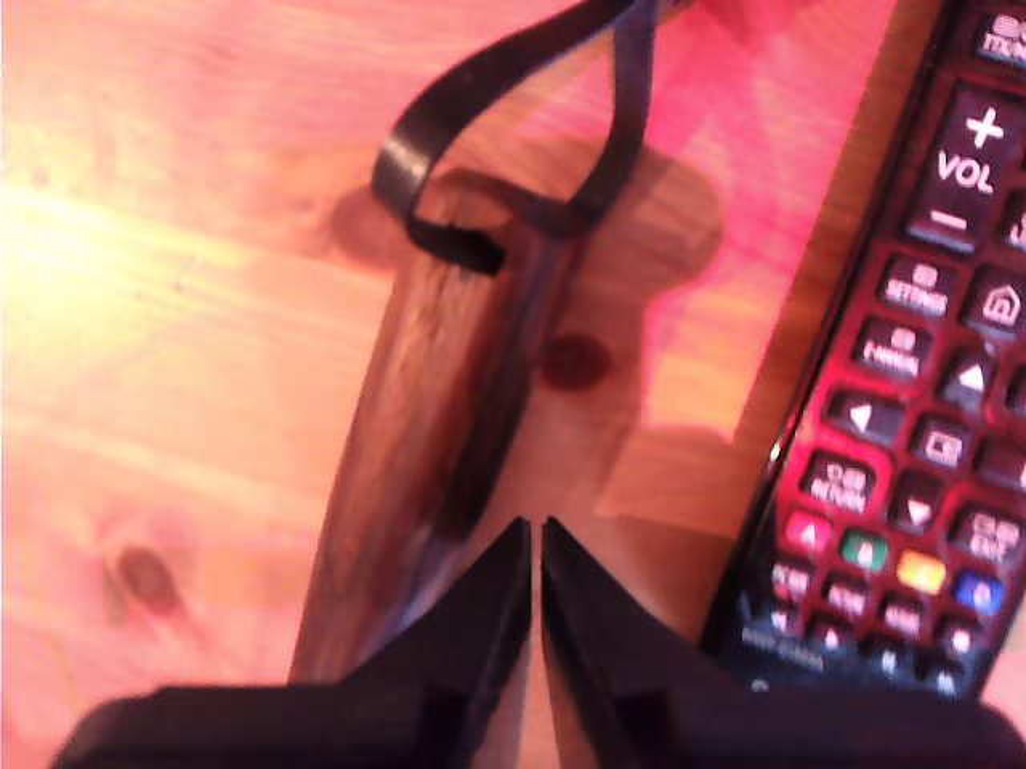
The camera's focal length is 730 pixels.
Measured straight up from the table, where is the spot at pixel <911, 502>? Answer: about 0.024 m
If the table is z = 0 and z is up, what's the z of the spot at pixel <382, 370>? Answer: about 0.024 m
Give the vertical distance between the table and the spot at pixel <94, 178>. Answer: about 0.000 m
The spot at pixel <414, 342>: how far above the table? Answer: about 0.026 m
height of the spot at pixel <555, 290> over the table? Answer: about 0.022 m
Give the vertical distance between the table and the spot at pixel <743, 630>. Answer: about 0.023 m
